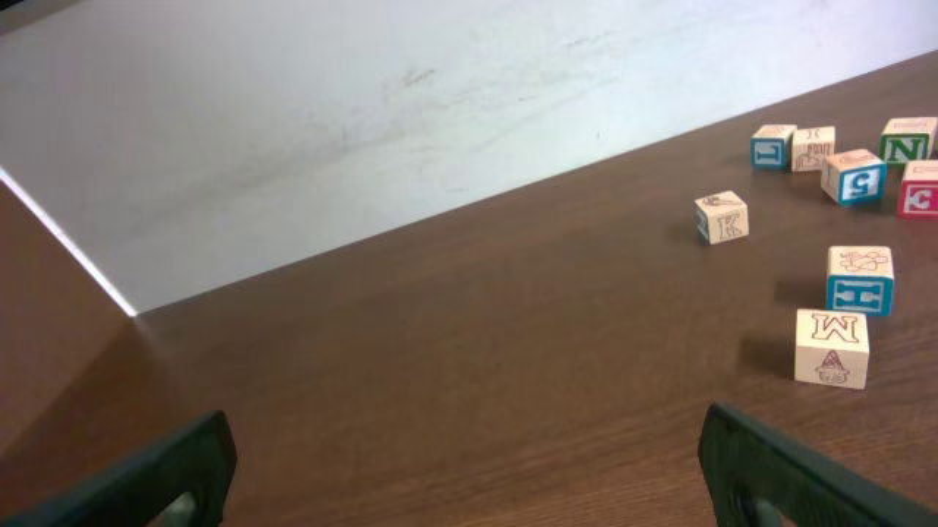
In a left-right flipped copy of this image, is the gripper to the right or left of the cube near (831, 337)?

Right.

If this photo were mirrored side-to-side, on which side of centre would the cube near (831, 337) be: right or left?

Left.

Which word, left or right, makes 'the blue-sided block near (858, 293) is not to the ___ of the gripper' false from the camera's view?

Right.

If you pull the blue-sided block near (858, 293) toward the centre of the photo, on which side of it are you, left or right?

Left.

